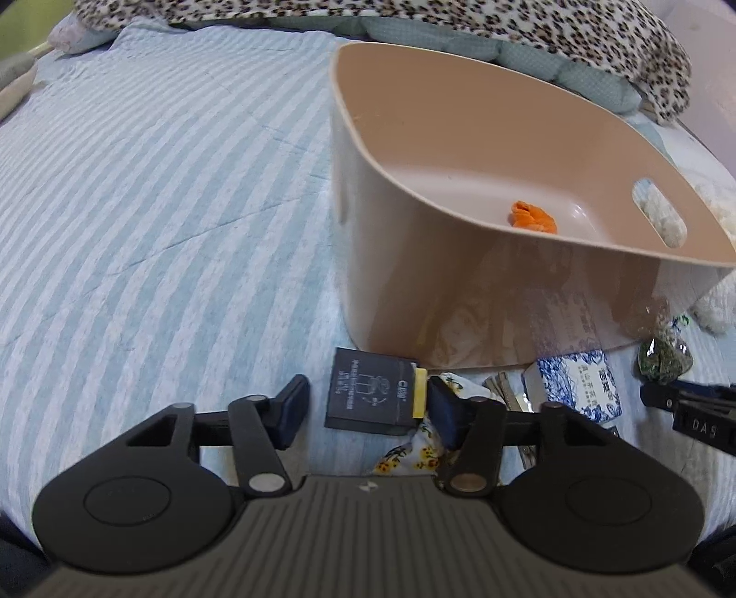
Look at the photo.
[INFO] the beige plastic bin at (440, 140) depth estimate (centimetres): 26.0
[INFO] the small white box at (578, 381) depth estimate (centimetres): 17.1
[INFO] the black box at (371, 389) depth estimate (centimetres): 13.6
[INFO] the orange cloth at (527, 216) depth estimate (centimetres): 25.0
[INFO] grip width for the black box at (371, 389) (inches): 1.4
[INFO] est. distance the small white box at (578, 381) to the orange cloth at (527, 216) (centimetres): 13.9
